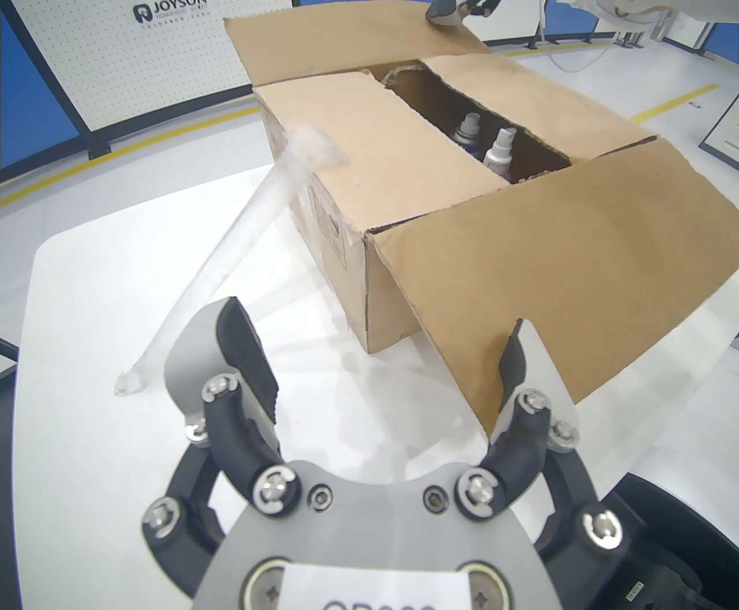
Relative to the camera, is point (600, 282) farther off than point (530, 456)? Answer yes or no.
Yes
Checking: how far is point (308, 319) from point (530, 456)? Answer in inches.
~10 inches
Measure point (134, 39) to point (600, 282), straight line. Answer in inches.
~95 inches
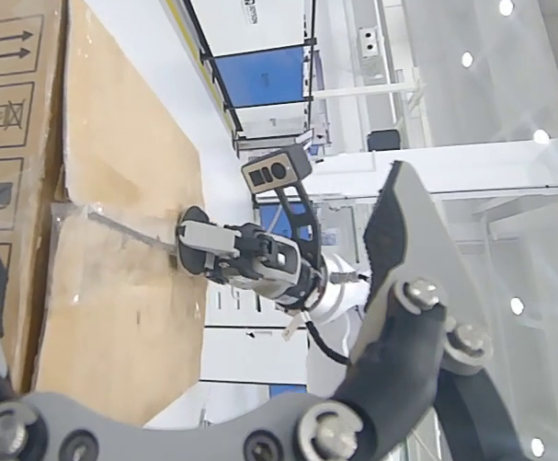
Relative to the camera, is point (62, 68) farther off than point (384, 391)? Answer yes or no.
Yes
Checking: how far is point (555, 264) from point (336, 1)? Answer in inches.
~159 inches
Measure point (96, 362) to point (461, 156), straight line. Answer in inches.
~224 inches
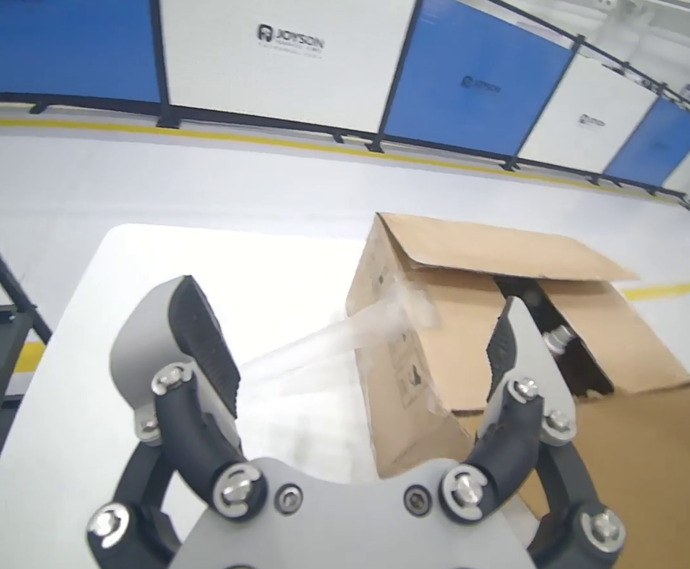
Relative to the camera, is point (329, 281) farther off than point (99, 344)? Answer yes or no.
Yes
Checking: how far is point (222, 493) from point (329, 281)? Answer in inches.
~17 inches
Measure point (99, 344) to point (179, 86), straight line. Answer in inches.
~88 inches
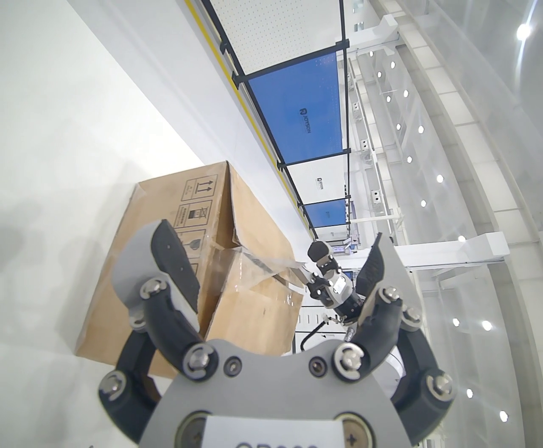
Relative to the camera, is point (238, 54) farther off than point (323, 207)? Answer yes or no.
No
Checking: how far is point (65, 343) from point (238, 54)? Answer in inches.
~89 inches
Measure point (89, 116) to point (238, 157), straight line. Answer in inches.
~67 inches
